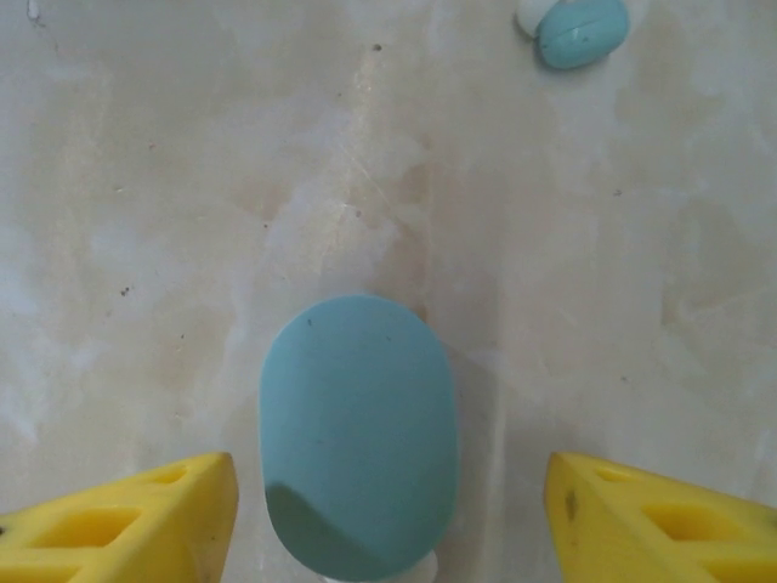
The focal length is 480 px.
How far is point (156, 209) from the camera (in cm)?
11.7
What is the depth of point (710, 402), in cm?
12.9
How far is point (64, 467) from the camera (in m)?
0.115
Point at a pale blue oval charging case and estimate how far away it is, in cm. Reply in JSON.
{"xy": [358, 431], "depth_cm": 9.4}
